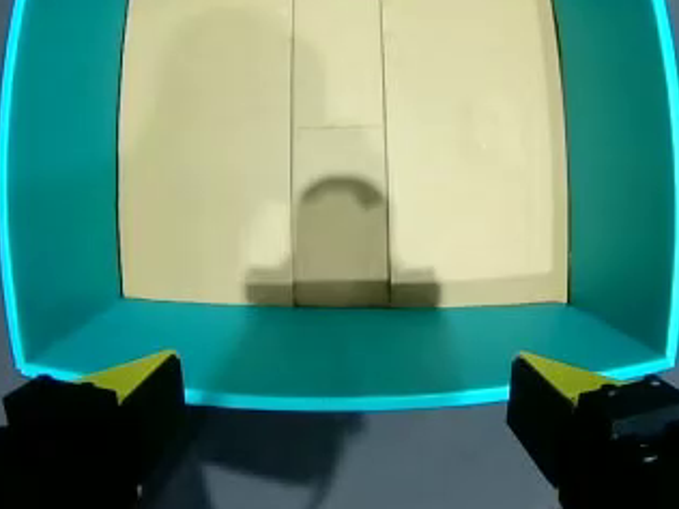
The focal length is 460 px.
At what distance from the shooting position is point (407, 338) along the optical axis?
0.893ft

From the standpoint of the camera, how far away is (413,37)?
0.31 meters

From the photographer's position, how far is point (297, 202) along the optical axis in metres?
0.33

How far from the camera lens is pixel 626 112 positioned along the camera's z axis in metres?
0.23

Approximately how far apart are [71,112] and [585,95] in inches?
14.17

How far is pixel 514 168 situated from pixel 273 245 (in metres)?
0.19

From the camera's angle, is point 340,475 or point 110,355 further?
point 340,475

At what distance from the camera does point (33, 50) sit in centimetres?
20.4

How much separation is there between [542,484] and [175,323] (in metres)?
0.35

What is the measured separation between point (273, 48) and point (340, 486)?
0.36m

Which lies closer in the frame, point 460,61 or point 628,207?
point 628,207

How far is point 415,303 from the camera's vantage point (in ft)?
1.10

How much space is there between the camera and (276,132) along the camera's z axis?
320 mm

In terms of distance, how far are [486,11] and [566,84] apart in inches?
3.36

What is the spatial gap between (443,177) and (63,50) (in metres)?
0.28

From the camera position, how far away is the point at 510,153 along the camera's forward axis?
0.32 metres

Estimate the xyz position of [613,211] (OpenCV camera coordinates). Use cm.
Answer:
(17.8, -2.4, 25.7)

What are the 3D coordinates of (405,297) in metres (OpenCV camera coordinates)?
(0.048, 0.032, 0.334)

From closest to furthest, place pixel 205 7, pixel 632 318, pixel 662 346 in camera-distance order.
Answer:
pixel 662 346
pixel 632 318
pixel 205 7

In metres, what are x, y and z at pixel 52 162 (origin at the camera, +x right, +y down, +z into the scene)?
(-0.182, -0.052, 0.242)

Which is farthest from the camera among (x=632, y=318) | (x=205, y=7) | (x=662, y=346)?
(x=205, y=7)

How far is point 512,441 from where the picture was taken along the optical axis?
353 mm

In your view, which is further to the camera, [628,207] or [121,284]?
[121,284]
